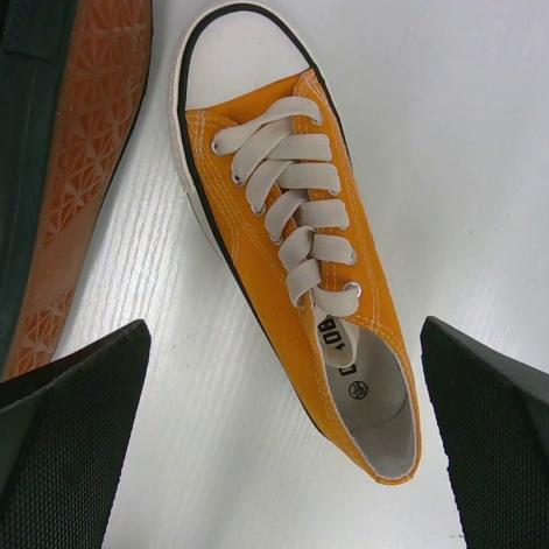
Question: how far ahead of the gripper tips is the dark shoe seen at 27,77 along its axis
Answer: 2.8 in.

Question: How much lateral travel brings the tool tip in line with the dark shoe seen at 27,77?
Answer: Left: 3.5 in.

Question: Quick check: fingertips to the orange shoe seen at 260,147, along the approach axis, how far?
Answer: 3.8 in.

